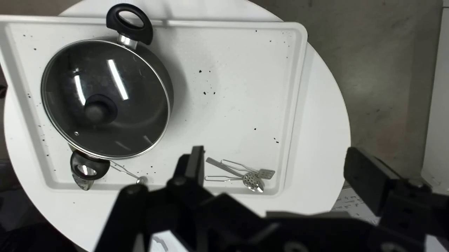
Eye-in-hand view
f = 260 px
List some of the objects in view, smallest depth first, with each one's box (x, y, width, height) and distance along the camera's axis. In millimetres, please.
1. white plastic tray: [0, 15, 307, 181], 594 mm
2. black pot with glass lid: [41, 4, 133, 176], 601 mm
3. metal slotted spatula: [220, 159, 55, 21], 683 mm
4. metal ladle: [110, 161, 38, 23], 717 mm

